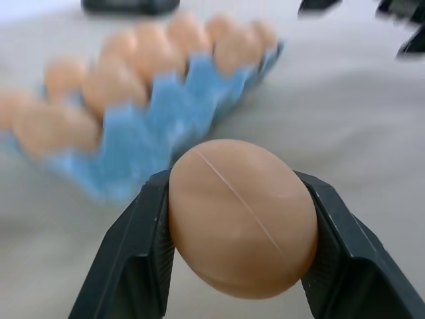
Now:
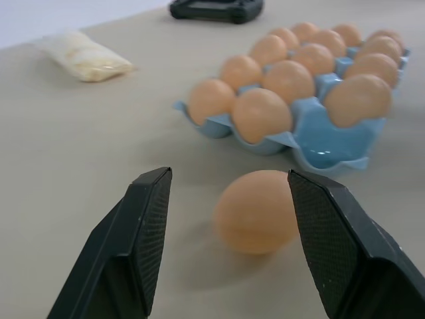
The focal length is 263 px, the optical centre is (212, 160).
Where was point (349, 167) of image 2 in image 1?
hidden
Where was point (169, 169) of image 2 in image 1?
on the gripper
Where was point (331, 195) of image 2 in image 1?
on the gripper
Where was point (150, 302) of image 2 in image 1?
on the gripper
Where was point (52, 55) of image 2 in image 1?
out of view
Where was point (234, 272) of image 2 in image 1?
out of view
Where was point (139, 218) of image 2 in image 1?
on the gripper
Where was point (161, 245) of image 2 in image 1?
on the gripper
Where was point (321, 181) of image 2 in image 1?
on the gripper
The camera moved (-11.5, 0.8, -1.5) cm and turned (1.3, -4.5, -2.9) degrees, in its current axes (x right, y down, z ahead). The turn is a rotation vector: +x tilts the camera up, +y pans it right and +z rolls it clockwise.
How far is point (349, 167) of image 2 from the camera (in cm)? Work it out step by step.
Same point in image 1: hidden, so can't triangulate
Depth by eye ≈ 16.0 cm
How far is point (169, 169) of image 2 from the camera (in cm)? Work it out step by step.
Same point in image 1: it moves with the camera, so can't triangulate
Depth by eye ≈ 10.2 cm
